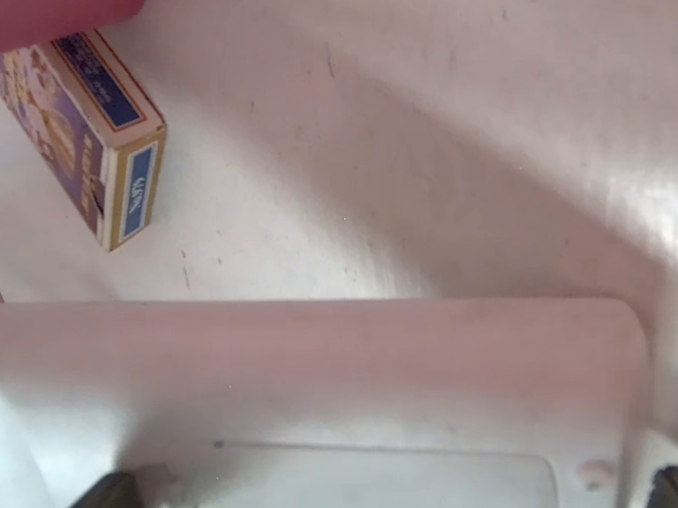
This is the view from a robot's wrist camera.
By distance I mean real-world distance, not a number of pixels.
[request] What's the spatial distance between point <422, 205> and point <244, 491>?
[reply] Around 6 cm, point to point.
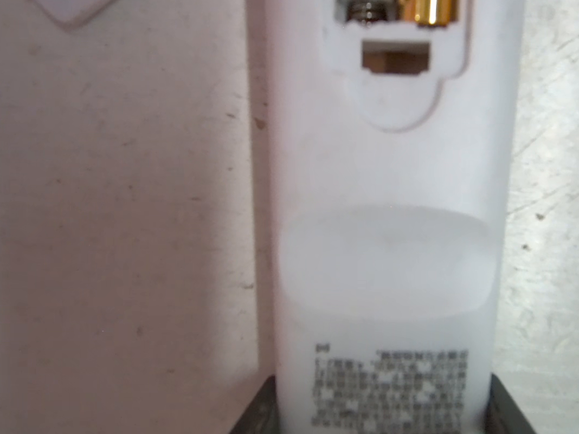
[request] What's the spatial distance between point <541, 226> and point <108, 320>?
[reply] Around 11 cm, point to point.
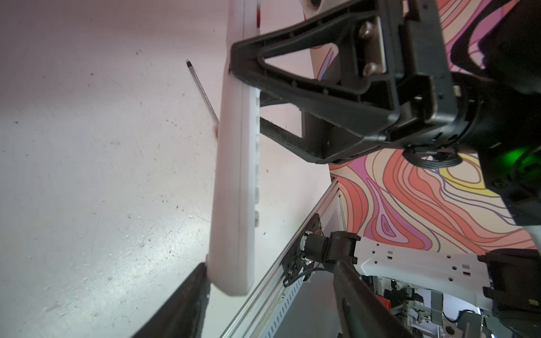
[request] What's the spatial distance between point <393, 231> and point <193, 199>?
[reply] Around 72 cm, point to point.
